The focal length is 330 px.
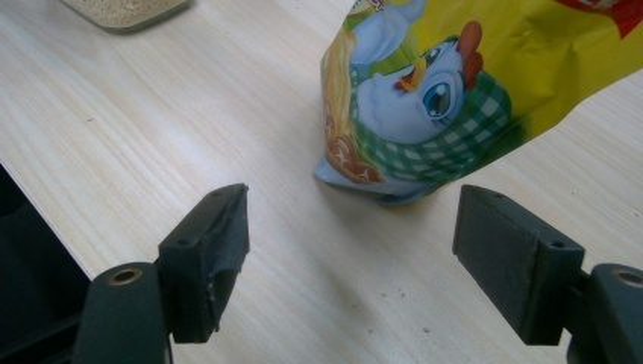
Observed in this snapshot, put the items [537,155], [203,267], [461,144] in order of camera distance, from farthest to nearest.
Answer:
[537,155] > [461,144] > [203,267]

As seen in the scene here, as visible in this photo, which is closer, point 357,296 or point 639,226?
point 357,296

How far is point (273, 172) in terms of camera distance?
167 mm

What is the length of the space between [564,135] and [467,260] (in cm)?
19.2

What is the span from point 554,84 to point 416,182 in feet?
0.186

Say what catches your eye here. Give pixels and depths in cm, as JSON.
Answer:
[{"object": "yellow pouch", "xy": [472, 84], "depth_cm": 8.5}]

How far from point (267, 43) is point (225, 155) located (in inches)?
3.74

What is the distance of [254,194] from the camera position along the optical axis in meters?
0.158

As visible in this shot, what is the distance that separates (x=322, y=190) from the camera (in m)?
0.167

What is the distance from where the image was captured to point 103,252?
0.434ft

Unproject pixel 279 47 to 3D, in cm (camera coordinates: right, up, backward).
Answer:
(-2.7, 8.9, -21.8)

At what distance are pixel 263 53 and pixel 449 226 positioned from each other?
15.4 centimetres

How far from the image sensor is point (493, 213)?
83mm

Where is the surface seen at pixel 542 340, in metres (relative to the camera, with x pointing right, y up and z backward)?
(0.048, -0.035, -0.071)

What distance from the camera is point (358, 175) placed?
14.1 cm

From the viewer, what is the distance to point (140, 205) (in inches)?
5.72

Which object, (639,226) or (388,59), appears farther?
(639,226)

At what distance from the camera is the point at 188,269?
64 millimetres
